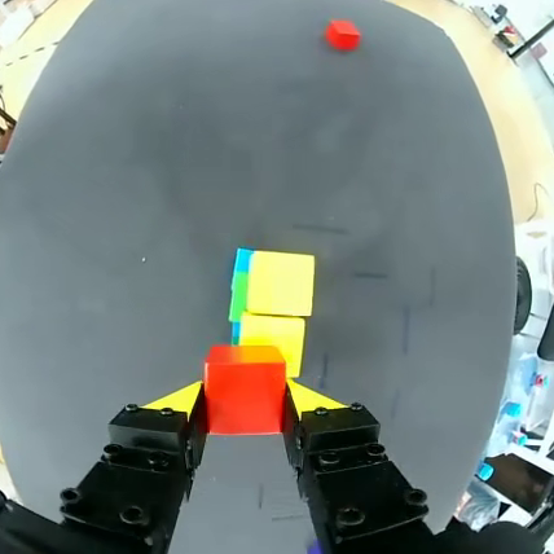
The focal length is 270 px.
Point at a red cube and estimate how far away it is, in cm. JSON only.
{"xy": [243, 378], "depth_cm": 9.3}
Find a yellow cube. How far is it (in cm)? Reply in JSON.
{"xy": [281, 278], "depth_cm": 13.1}
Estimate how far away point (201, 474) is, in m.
0.213
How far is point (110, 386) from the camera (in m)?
0.209
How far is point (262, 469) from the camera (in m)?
0.217
